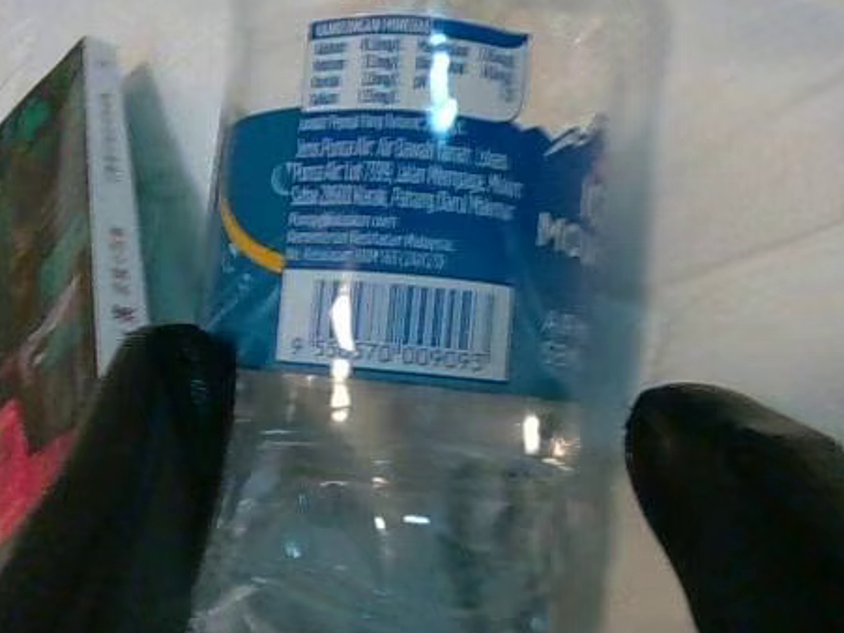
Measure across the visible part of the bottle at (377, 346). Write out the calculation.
Actual size ~ 4.8 cm
Edges: (231, 340), (583, 356)
Size in the image = sqrt((583 - 231)**2 + (356 - 340)**2) = 352 px
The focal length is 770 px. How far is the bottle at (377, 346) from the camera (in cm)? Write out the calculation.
Depth = focal length * actual size / size in the image = 770 * 4.8 / 352 = 10.5 cm
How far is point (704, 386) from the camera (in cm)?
9.2
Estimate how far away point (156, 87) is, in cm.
18.4
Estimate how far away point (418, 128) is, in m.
0.098
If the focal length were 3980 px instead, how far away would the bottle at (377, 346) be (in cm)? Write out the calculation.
Depth = focal length * actual size / size in the image = 3980 * 4.8 / 352 = 54.3 cm
